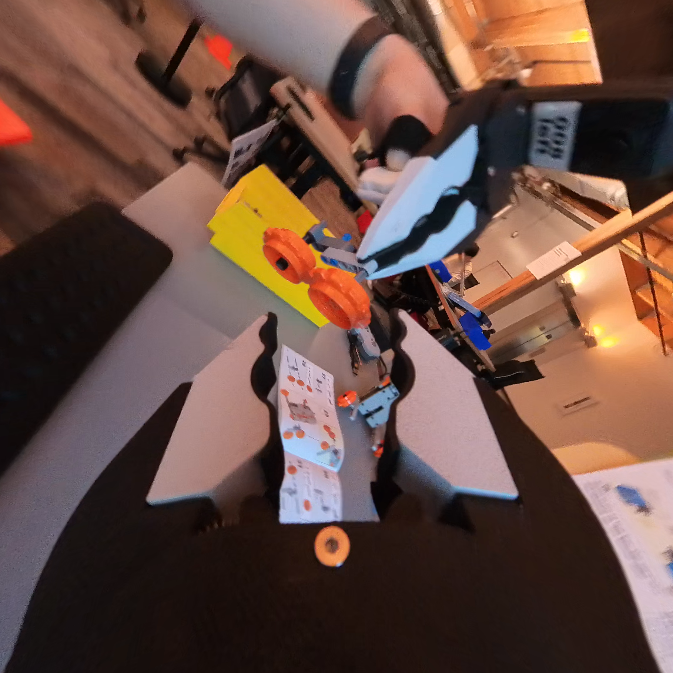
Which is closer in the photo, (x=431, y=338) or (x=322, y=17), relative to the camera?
(x=431, y=338)

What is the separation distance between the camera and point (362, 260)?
0.16 meters

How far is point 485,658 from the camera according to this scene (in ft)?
0.13

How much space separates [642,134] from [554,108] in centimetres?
5.1

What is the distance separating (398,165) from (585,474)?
493 millimetres

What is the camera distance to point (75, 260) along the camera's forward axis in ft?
0.97

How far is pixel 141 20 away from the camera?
2.60 m

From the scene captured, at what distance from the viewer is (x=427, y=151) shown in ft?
0.53

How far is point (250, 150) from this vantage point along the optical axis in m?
1.44

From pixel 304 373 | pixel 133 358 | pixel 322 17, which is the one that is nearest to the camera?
pixel 322 17

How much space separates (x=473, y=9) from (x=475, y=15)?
0.08m

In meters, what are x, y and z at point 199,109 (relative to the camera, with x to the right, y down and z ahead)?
(-1.154, -1.916, 2.546)

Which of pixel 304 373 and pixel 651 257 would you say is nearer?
pixel 304 373

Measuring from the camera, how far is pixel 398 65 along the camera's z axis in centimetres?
21.5

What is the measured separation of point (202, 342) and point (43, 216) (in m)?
1.17

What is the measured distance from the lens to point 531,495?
6.1 centimetres

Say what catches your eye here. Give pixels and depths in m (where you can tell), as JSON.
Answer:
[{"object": "grey partial build", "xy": [378, 404], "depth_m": 0.554}, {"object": "yellow box", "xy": [258, 221]}, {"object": "open instruction booklet", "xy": [308, 406], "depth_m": 0.465}, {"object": "dark mat", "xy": [59, 310], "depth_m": 0.261}]

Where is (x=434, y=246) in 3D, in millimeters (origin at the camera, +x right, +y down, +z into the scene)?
(62, -57, 189)
